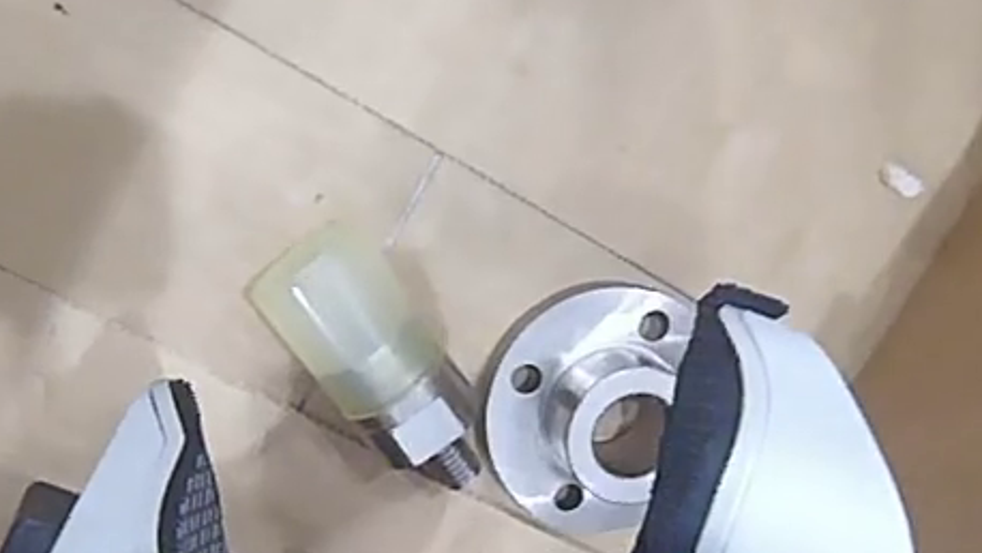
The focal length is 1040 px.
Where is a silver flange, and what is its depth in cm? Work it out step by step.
Pixel: (584, 371)
Edges: (547, 526), (608, 284)
Apparent size = sqrt((608 - 547)^2 + (526 - 284)^2) = 250 px
Actual size: about 5.7 cm
Depth = focal length * actual size / apparent size = 1040 * 5.7 / 250 = 23.7 cm
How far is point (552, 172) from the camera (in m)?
0.216
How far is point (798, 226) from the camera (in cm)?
22.8
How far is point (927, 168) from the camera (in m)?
0.228
